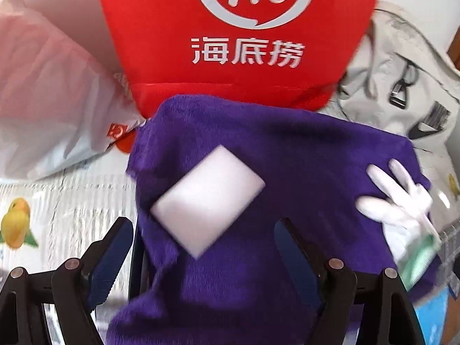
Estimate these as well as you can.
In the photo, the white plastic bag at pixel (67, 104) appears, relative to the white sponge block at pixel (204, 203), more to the left.
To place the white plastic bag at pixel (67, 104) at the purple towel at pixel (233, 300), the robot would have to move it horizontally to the right in the image.
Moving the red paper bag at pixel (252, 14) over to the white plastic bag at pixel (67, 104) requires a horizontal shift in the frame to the left.
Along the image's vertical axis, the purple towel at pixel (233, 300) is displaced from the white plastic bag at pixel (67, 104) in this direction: down.
